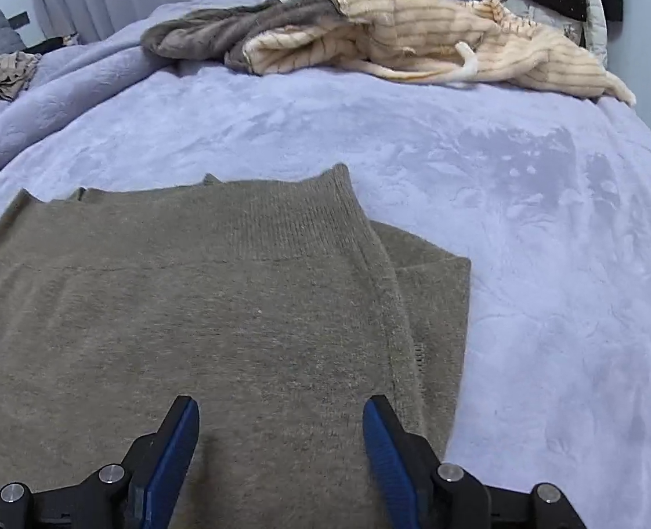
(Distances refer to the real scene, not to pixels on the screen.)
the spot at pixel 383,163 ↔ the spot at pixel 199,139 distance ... 17.2 cm
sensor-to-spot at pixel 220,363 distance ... 16.4 cm
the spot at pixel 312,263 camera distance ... 20.3 cm
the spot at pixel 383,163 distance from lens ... 26.8 cm
